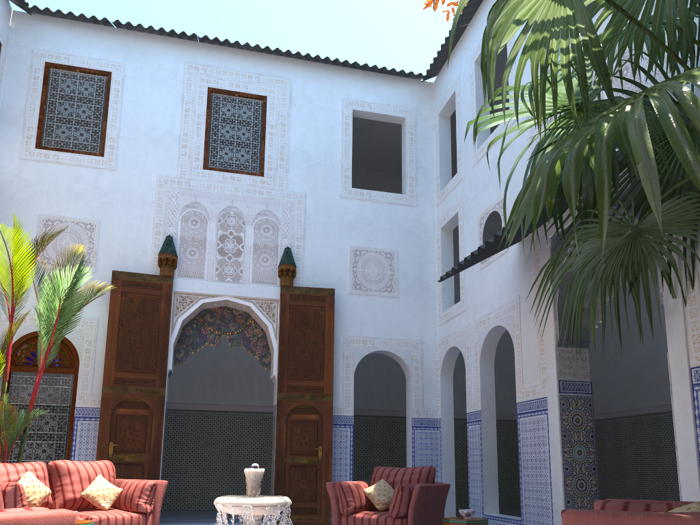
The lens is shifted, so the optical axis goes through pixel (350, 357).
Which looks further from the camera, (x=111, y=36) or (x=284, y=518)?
(x=111, y=36)

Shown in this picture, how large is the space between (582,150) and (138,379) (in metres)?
4.87

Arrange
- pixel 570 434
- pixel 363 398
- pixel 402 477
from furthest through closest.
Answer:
pixel 363 398 → pixel 402 477 → pixel 570 434

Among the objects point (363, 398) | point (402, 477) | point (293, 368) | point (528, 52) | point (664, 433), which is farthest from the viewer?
point (363, 398)

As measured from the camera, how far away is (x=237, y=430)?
8226mm

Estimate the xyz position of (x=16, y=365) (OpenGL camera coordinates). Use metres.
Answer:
(-3.14, -0.08, -5.62)

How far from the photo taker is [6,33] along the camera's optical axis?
6051 millimetres

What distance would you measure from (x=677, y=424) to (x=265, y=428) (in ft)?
19.4

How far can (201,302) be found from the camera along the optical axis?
613 centimetres

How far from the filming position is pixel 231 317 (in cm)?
644

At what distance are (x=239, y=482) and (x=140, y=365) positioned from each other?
9.47 ft

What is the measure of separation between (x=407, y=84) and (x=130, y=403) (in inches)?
191

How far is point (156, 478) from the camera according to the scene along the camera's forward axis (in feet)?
18.5

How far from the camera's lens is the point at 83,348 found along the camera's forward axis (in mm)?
5767

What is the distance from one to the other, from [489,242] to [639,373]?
5.25 meters

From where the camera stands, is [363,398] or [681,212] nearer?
[681,212]

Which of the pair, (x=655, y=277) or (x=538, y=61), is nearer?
(x=538, y=61)

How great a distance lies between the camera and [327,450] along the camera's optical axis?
604 centimetres

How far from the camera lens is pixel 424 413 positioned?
6.49 meters

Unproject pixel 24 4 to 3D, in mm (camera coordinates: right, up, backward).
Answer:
(-3316, 3590, -6095)

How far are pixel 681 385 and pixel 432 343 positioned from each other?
3.57 m

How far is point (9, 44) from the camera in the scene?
6117mm

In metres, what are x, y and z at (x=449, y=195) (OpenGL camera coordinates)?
(1.09, 1.77, -6.58)
